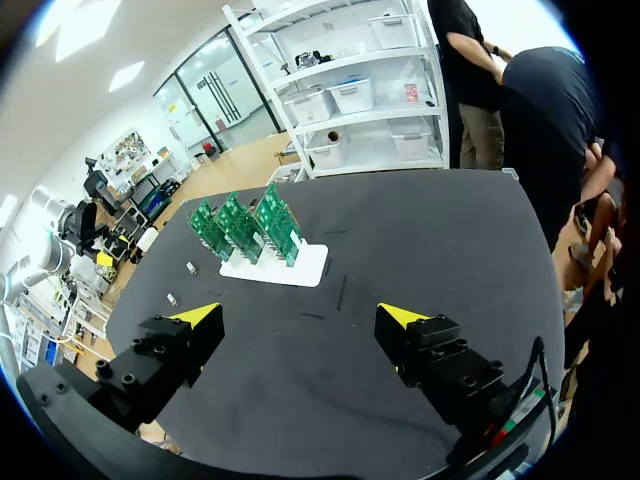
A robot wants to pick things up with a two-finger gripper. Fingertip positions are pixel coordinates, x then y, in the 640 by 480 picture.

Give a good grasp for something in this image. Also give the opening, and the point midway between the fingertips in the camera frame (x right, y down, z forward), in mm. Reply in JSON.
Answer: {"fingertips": [[256, 235], [279, 194]], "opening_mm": 79, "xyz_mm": [-51, -26, 287]}

